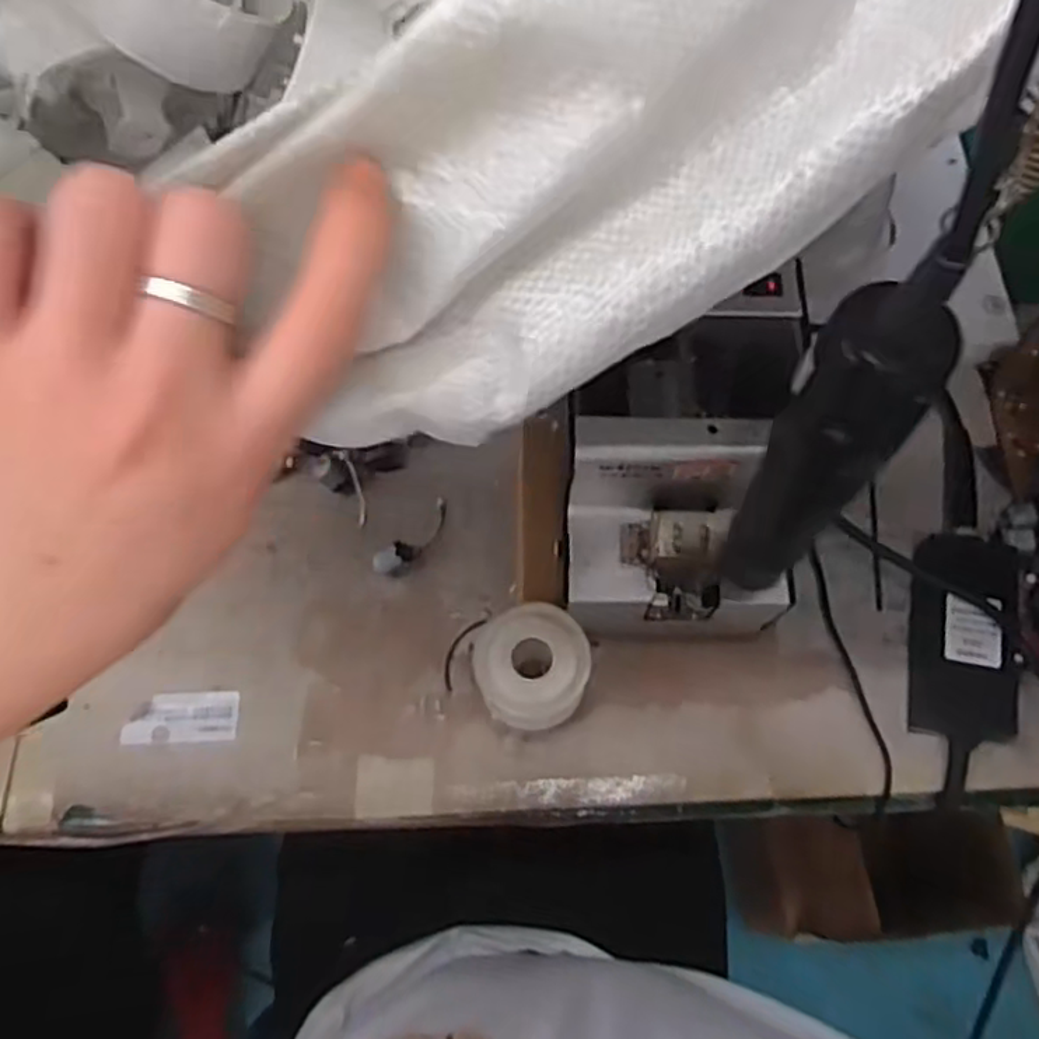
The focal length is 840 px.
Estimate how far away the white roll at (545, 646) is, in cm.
47.9
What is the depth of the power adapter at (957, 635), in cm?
50.9
